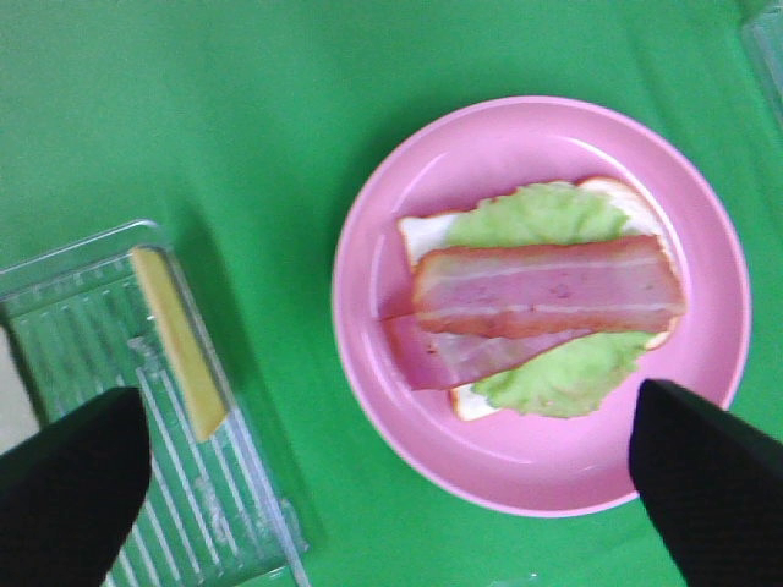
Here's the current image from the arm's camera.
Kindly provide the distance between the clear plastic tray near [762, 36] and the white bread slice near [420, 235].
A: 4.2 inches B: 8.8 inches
B: 8.8 inches
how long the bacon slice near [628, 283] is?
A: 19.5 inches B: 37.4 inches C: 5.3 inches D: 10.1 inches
C: 5.3 inches
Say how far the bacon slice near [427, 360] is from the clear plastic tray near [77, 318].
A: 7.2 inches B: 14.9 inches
A: 7.2 inches
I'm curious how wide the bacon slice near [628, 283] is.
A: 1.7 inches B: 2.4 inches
A: 1.7 inches
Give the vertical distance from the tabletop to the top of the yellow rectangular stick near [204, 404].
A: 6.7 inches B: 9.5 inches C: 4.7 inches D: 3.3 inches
D: 3.3 inches
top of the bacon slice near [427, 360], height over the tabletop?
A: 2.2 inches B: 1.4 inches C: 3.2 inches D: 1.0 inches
B: 1.4 inches
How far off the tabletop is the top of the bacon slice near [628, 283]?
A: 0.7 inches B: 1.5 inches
B: 1.5 inches
